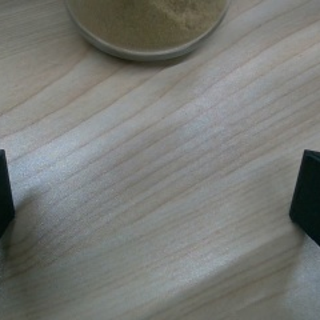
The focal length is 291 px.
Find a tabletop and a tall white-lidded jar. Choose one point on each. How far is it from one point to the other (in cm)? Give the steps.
Tabletop: at (145, 165), depth ~ 11.9 cm
Tall white-lidded jar: at (148, 25), depth ~ 13.6 cm
Gap in the image plane ~ 6.6 cm
Depth gap = 13.6 - 11.9 = 1.7 cm
Distance = sqrt(gap in the image plane**2 + depth gap**2) = sqrt(6.6**2 + 1.7**2) = 6.8 cm
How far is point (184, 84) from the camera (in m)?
0.137
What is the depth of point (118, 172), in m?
0.118
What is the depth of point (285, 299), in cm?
9.9
